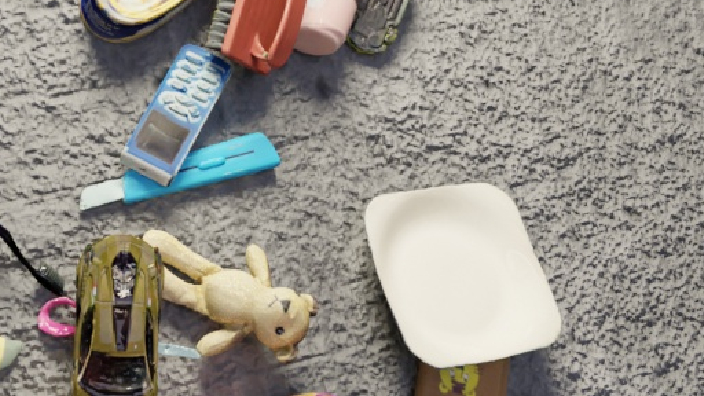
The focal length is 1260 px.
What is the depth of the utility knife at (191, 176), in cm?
106.5
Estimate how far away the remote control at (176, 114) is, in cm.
106.6
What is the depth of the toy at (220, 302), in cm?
103.0
